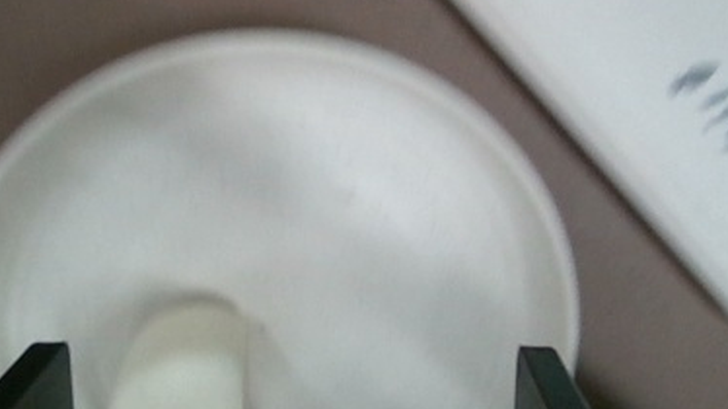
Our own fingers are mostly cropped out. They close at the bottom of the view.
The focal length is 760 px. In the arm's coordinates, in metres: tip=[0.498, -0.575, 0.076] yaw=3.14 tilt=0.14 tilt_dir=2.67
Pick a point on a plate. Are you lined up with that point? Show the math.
Plate: at (302, 180)
Where the gripper would land: (277, 260)
Gap right in the image ≈ 0.009 m
Gap up in the image ≈ 0.027 m
Image right, in the arm's axes = (cos(yaw), sin(yaw)) = (cos(3.14), sin(3.14)) = (-1.000, 0.002)
Image up, in the arm's axes = (-sin(yaw), cos(yaw)) = (-0.002, -1.000)
Move = gap right × image right + gap up × image up = 0.009 × (-1.000, 0.002) + 0.027 × (-0.002, -1.000) = (-0.009, -0.027) m
New position = tip + move = (0.498, -0.575) + (-0.009, -0.027) = (0.489, -0.602) m
Distance to move = √((-0.009)² + (-0.027)²) = 0.028 m
Lined up (within 0.02 m)? 0.028 ≥ 0.02, so no
